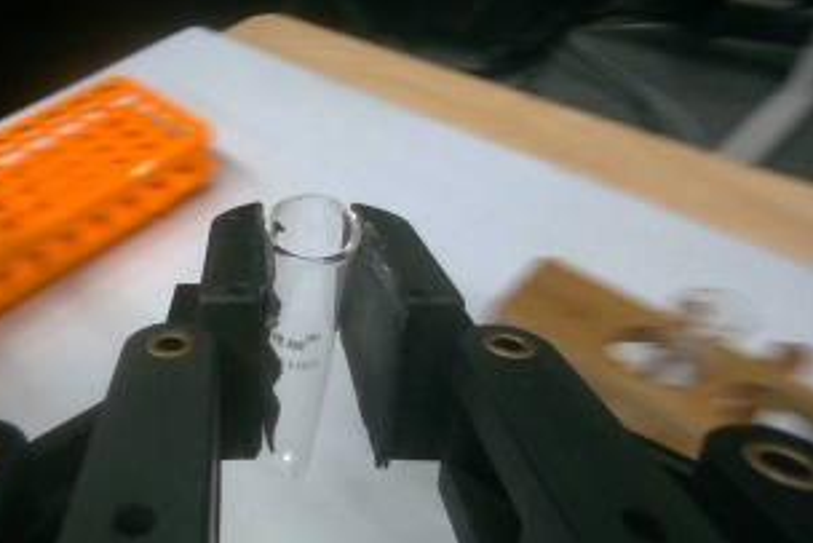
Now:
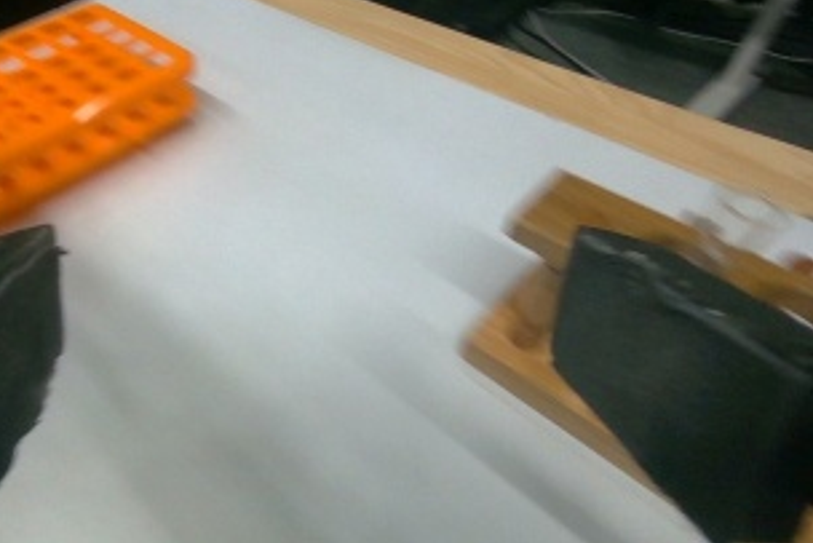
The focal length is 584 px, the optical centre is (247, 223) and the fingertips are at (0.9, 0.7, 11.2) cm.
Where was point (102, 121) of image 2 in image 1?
[124, 194]
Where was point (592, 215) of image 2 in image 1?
[573, 305]
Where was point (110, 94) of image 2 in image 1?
[134, 167]
